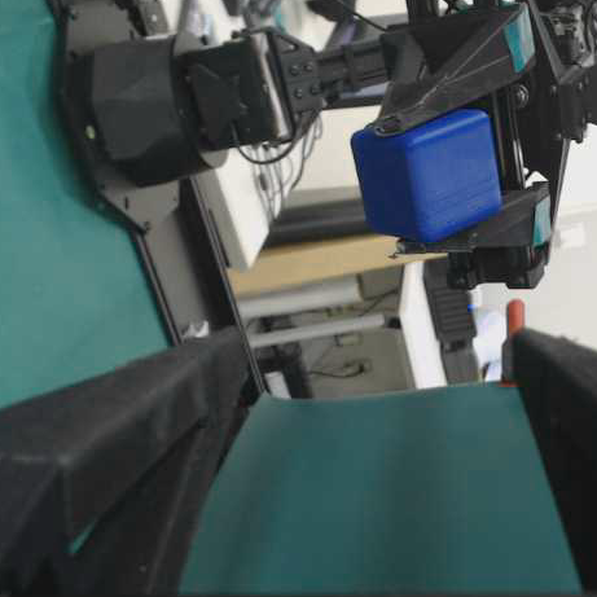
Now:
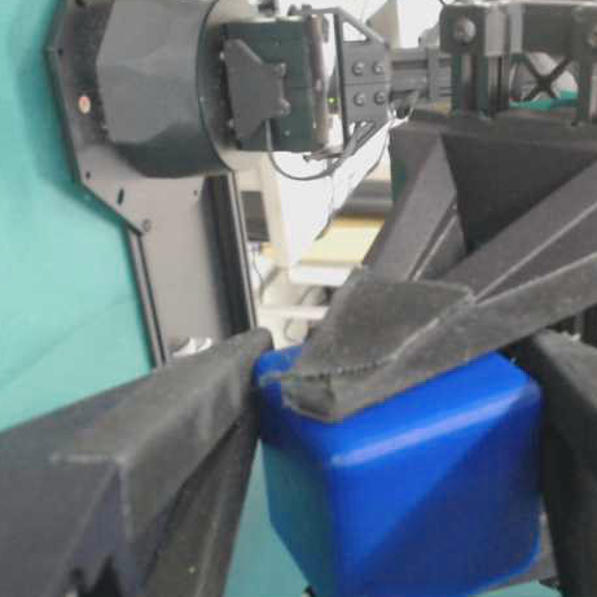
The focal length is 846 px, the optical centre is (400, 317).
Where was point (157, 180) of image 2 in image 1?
[149, 189]
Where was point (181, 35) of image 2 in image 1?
[155, 67]
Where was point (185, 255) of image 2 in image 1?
[175, 254]
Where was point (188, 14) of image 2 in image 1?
[156, 51]
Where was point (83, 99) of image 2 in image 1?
[88, 128]
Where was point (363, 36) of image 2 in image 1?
[292, 46]
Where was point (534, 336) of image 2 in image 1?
[475, 94]
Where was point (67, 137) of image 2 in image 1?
[82, 159]
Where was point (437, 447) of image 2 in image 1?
[444, 135]
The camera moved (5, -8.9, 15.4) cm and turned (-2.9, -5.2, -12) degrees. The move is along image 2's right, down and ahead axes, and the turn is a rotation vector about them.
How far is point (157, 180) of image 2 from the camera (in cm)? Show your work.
In image 1: (149, 189)
Lens distortion: small
Without the rotation = (149, 189) rotated by (2.9, 5.2, 12) degrees = (264, 107)
Shift in x = 264 - 157 = 107 px
Pixels from centre = 264 - 400 = -136 px
Depth = (focal length * move right - pixels from centre * move ahead) / shift = (846 * 5 - (-136) * 15.4) / 107 = (4230 - (-2094.4)) / 107 = 6324.4 / 107 = 59.1 cm
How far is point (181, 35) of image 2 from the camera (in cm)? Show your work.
In image 1: (155, 67)
Lens distortion: small
Without the rotation = (155, 67) rotated by (2.9, 5.2, 12) degrees = (293, -13)
Shift in x = 293 - 181 = 112 px
Pixels from centre = 293 - 400 = -107 px
Depth = (focal length * move right - pixels from centre * move ahead) / shift = (846 * 5 - (-107) * 15.4) / 112 = (4230 - (-1647.8)) / 112 = 5877.8 / 112 = 52.5 cm
